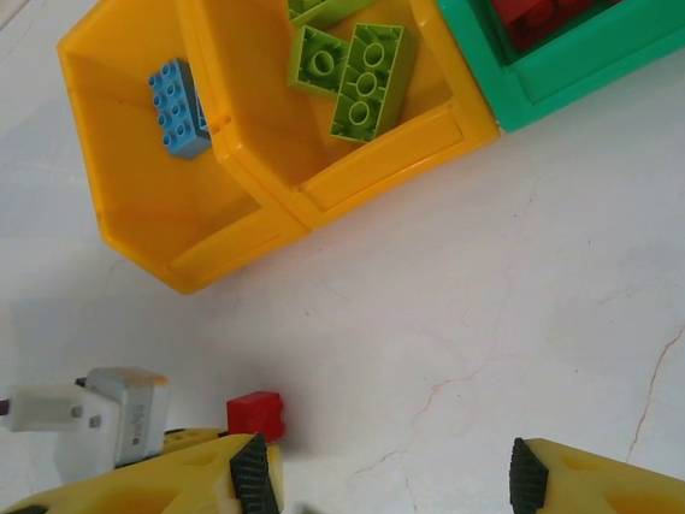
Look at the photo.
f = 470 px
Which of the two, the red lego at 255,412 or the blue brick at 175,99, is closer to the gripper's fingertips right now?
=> the red lego
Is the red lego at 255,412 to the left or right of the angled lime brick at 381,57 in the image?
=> left
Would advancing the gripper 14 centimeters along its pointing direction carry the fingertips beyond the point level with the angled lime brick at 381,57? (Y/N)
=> N
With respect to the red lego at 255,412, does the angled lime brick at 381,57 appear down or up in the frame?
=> up
